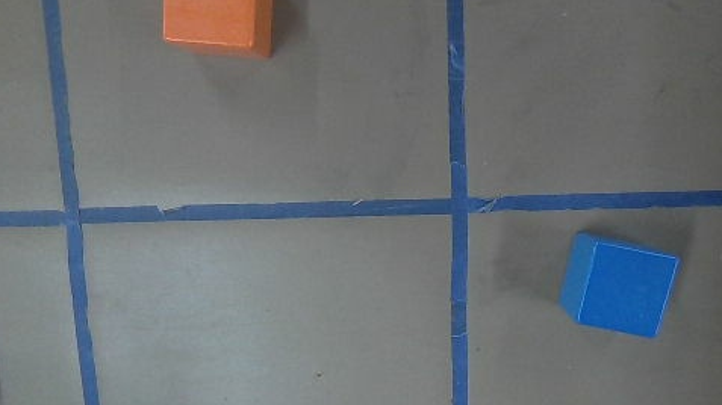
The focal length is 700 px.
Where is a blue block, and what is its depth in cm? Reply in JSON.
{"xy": [616, 289], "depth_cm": 39.9}
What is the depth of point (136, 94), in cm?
42.8
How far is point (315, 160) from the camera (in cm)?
43.5
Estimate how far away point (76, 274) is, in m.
0.45
